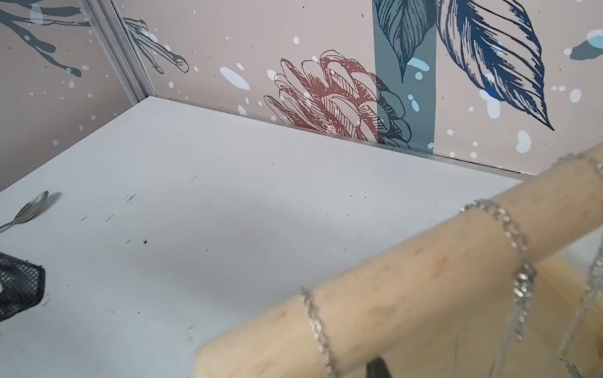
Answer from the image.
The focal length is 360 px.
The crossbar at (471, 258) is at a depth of 7.9 cm.
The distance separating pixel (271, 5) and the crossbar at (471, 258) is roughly 52.5 cm.
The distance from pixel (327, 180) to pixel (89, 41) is 56.7 cm.
